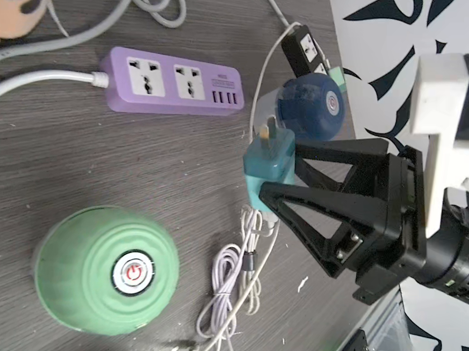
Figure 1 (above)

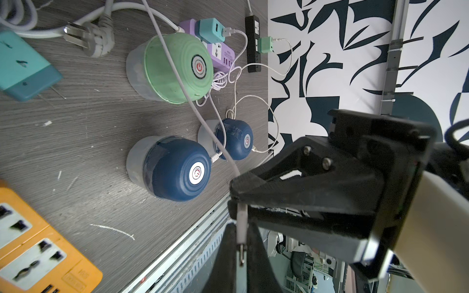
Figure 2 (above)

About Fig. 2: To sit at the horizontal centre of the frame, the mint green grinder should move right.
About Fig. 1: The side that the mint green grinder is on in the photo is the left.
